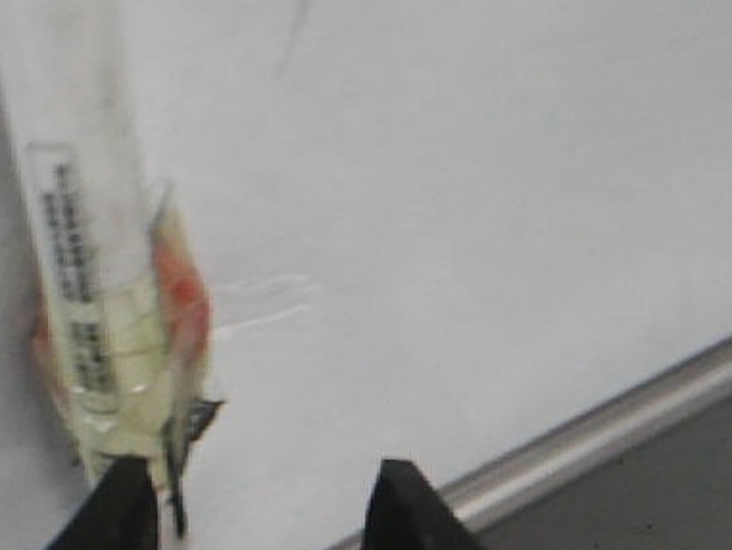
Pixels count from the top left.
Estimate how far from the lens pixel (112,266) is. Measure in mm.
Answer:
128 mm
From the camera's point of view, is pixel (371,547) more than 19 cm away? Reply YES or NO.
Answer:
NO
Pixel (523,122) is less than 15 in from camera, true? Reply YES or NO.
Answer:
YES
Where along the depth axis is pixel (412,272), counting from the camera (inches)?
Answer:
7.4 in
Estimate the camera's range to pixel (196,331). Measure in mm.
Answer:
153 mm
